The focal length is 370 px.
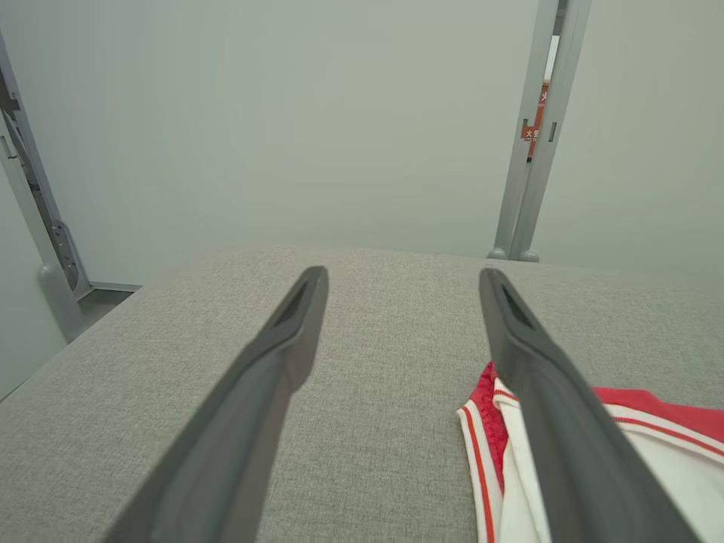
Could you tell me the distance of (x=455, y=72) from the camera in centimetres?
60.9

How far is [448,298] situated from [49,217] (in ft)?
3.156

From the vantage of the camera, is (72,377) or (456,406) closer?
(456,406)

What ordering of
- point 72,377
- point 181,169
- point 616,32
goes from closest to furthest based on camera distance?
point 72,377, point 616,32, point 181,169

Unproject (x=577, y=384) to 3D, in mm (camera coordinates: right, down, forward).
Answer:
(40, 21, 66)

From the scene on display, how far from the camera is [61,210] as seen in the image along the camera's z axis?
866 mm

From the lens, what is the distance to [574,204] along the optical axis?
27.10 inches

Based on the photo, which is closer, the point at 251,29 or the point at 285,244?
the point at 285,244

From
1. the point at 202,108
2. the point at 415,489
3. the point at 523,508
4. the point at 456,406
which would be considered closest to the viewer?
the point at 523,508

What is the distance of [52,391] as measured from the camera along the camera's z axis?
28.2 centimetres

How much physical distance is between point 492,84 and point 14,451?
28.49 inches

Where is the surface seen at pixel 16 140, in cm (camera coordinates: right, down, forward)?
(-70.9, -26.9, 77.1)

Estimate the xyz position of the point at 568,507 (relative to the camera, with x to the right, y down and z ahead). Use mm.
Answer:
(32, 37, 55)

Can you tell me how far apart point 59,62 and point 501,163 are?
85.8 cm

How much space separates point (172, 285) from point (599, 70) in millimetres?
717

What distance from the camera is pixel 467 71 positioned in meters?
0.606

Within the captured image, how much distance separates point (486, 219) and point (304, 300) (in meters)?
0.703

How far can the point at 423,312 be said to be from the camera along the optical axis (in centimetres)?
33.8

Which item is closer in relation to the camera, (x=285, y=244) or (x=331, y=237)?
(x=285, y=244)

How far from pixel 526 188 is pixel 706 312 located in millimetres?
408

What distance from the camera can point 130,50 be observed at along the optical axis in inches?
26.43

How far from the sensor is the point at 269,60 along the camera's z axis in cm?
64.7

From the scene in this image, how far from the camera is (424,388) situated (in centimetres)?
26.3
